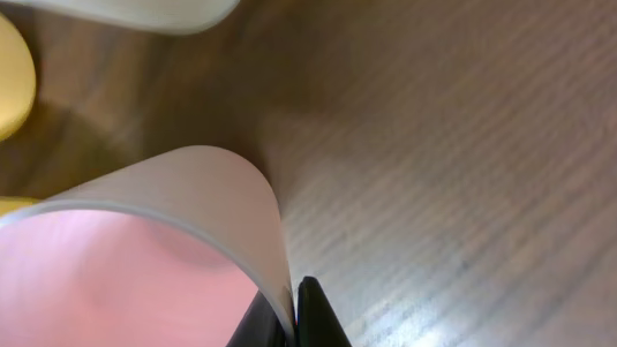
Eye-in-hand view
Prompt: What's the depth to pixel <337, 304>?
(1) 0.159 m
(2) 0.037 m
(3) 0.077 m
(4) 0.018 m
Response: (1) 0.159 m

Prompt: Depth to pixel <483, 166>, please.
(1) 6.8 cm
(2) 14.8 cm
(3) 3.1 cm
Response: (2) 14.8 cm

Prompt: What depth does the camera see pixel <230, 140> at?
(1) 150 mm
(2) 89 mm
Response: (1) 150 mm

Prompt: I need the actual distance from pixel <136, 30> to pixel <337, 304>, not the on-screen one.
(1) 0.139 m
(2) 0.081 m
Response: (1) 0.139 m

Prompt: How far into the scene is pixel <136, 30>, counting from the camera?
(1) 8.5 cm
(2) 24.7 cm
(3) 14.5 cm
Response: (3) 14.5 cm

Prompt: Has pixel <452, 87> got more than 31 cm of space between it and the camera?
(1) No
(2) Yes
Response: (1) No

